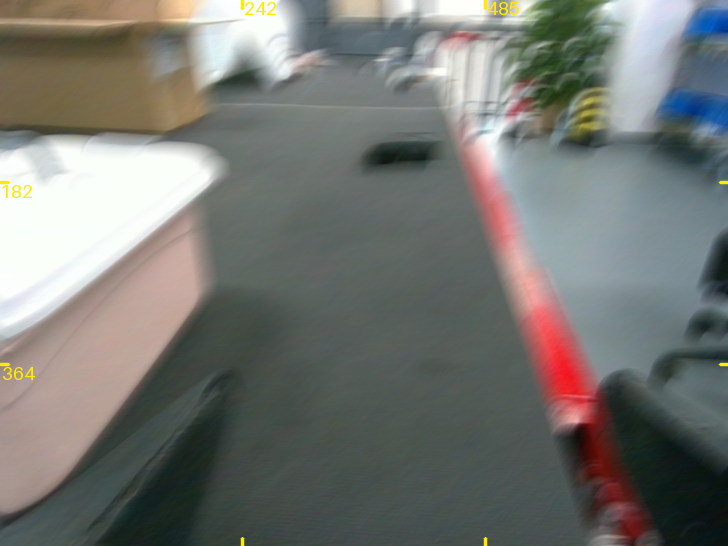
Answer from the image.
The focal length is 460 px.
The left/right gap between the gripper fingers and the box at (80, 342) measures 20.0 cm left.
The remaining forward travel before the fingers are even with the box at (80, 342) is 15.8 cm.
